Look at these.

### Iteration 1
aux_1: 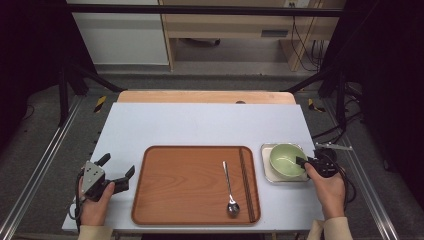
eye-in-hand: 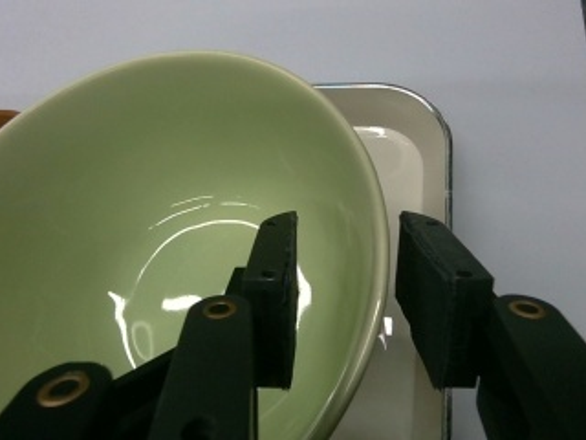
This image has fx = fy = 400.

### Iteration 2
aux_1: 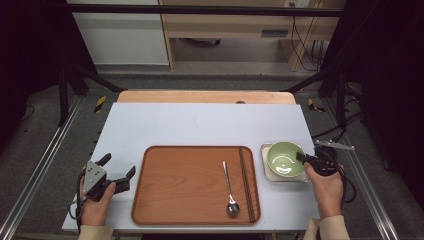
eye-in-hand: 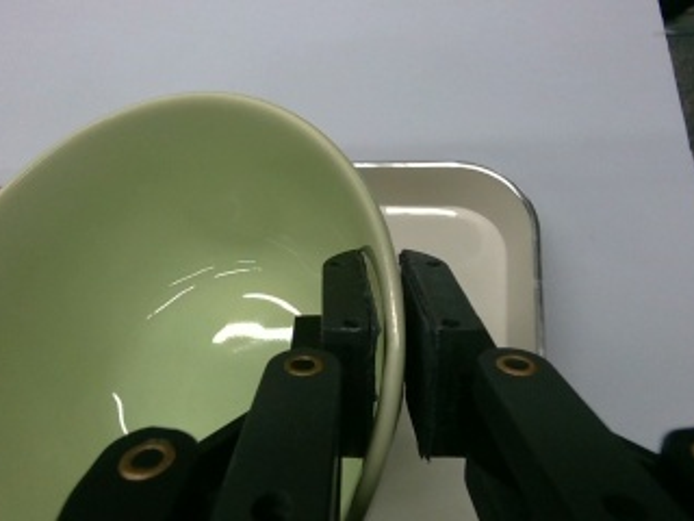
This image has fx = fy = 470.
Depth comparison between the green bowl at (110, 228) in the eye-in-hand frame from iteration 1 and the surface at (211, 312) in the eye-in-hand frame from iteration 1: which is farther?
The green bowl at (110, 228) in the eye-in-hand frame from iteration 1

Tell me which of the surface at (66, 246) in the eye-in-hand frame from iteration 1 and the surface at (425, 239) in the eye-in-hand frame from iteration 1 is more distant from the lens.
The surface at (66, 246) in the eye-in-hand frame from iteration 1

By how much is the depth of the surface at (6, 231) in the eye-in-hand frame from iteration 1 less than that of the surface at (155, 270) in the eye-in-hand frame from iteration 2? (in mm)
55 mm

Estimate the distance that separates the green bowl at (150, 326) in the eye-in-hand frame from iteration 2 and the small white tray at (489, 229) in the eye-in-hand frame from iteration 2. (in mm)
132 mm

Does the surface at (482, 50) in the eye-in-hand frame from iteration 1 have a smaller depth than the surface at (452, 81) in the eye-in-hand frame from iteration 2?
Yes

